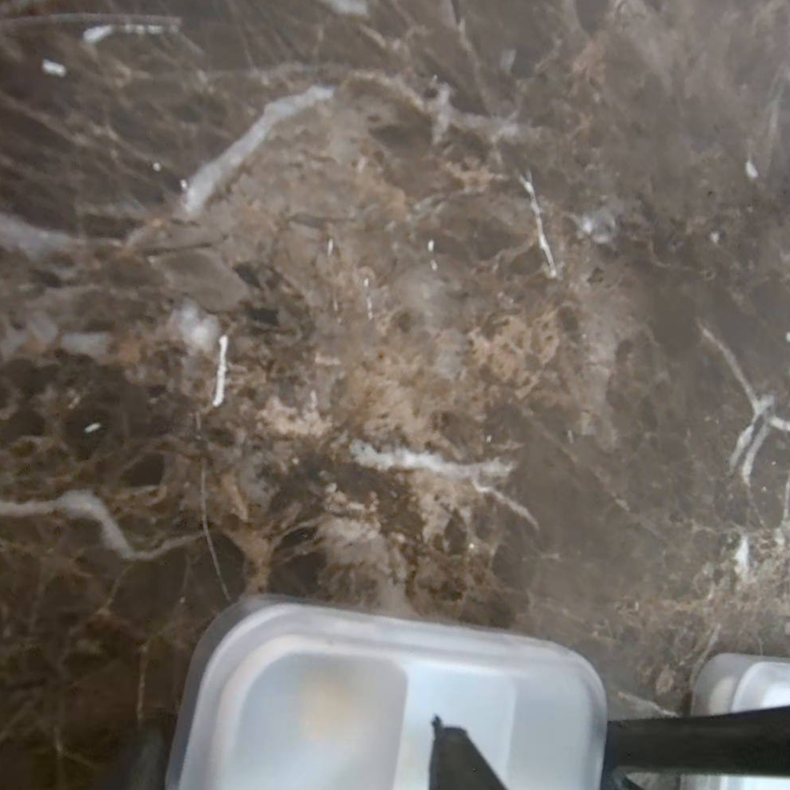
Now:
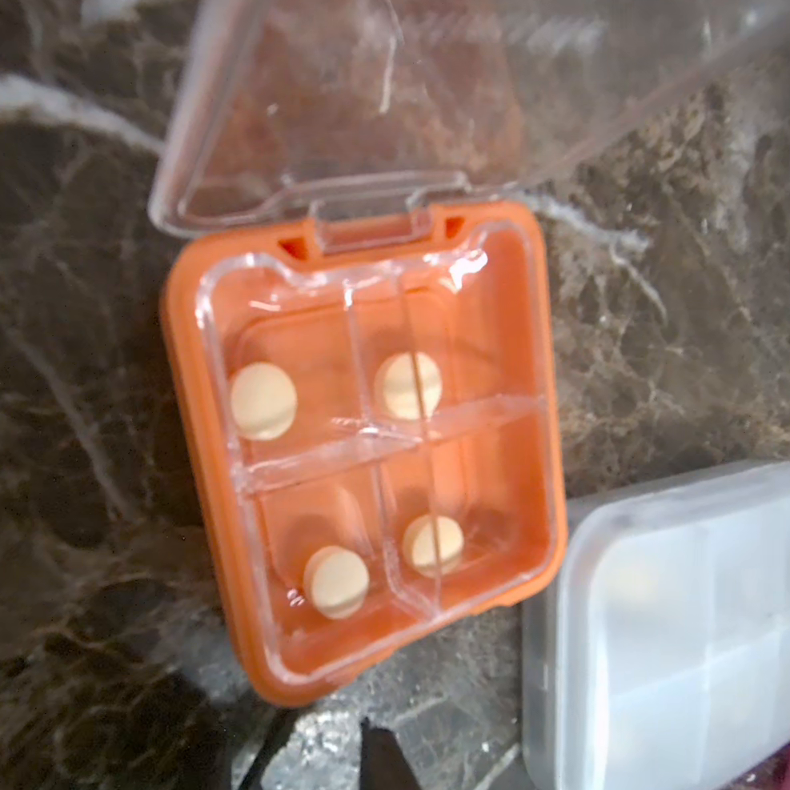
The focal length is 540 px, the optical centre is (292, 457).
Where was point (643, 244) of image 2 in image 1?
[507, 468]
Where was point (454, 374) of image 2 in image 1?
hidden
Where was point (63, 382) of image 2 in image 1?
out of view
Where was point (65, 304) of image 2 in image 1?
out of view
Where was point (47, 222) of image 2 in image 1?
out of view
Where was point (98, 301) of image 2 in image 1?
out of view
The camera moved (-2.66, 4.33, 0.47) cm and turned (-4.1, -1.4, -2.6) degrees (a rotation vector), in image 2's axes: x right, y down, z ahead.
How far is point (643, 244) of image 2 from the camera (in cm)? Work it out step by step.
In image 1: (507, 468)
Lens distortion: small, but non-square pixels can throw off triangulation
Estimated depth: about 12.9 cm
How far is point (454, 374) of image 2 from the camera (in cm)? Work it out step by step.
In image 1: hidden, so can't triangulate
Estimated depth: about 10.0 cm
